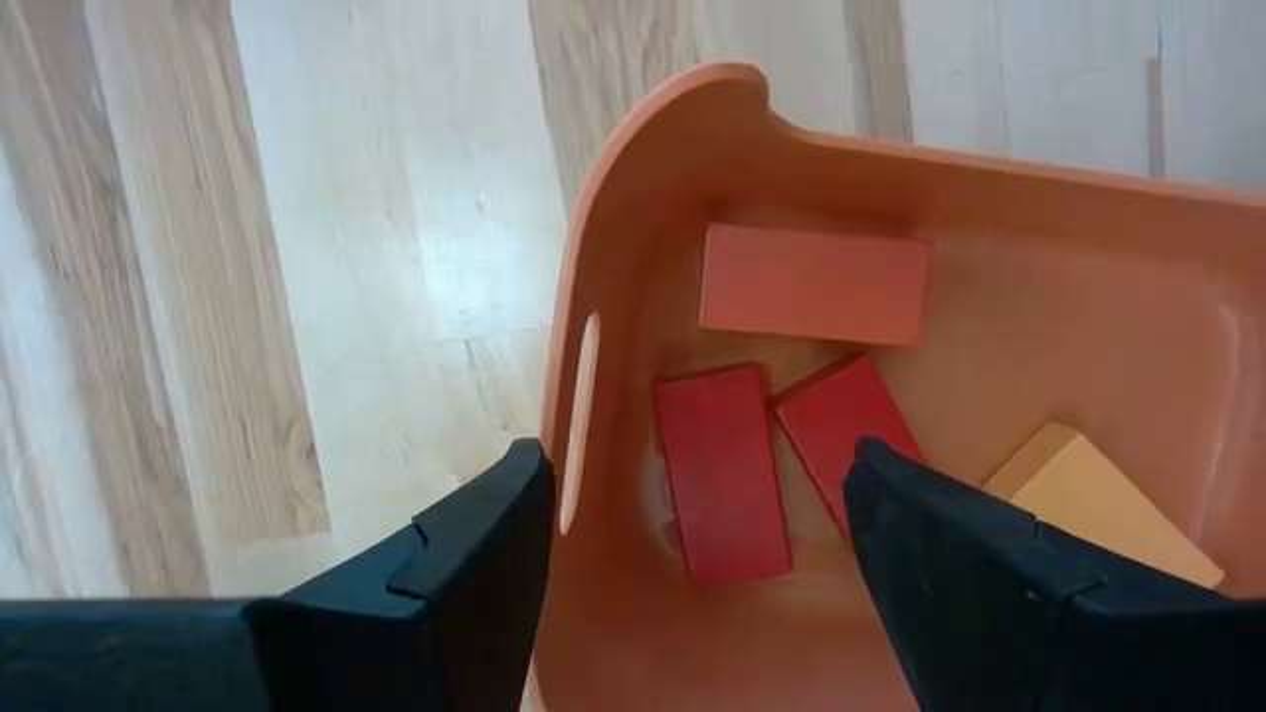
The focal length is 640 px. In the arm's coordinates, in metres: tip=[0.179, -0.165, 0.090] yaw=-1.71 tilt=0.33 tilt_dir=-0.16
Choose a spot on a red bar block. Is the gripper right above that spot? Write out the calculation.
Red bar block: pixel (709, 404)
Spot straight below the gripper: (672, 423)
Gap right in the picture ≈ 0.011 m
Gap up in the picture ≈ 0.006 m
Picture right, in the arm's axes = (cos(yaw), sin(yaw)) = (cos(-1.71), sin(-1.71)) = (-0.139, -0.990)
Picture up, in the arm's axes = (-sin(yaw), cos(yaw)) = (0.990, -0.139)
Move = gap right · picture right + gap up · picture up = 0.011 · (-0.139, -0.990) + 0.006 · (0.990, -0.139) = (0.004, -0.012) m
Goal = tip + move = (0.179, -0.165) + (0.004, -0.012) = (0.183, -0.177) m
Distance to move = √(0.004² + (-0.012)²) = 0.013 m
Lined up (within 0.02 m)? 0.013 < 0.02, so yes
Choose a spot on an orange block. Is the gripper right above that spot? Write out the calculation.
Orange block: pixel (819, 285)
Spot straight below the gripper: (672, 423)
Gap right in the picture ≈ 0.041 m
Gap up in the picture ≈ 0.039 m
Picture right, in the arm's axes = (cos(yaw), sin(yaw)) = (cos(-1.71), sin(-1.71)) = (-0.139, -0.990)
Picture up, in the arm's axes = (-sin(yaw), cos(yaw)) = (0.990, -0.139)
Move = gap right · picture right + gap up · picture up = 0.041 · (-0.139, -0.990) + 0.039 · (0.990, -0.139) = (0.033, -0.046) m
Goal = tip + move = (0.179, -0.165) + (0.033, -0.046) = (0.212, -0.211) m
Distance to move = √(0.033² + (-0.046)²) = 0.057 m
Lined up (within 0.02 m)? 0.057 ≥ 0.02, so no
